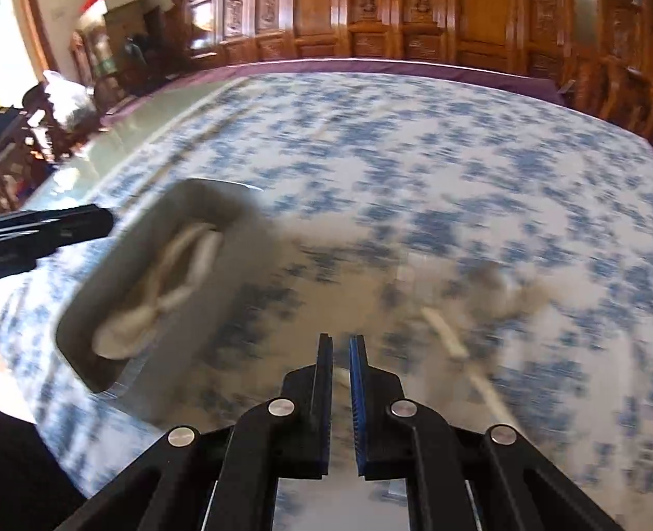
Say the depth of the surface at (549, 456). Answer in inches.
5.5 in
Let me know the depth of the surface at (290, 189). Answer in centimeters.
34.7 cm
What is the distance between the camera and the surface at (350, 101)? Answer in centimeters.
50.0 cm
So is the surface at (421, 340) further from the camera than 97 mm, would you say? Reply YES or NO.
YES
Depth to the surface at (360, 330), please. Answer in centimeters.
22.6 cm
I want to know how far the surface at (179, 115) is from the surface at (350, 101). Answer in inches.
15.6 in
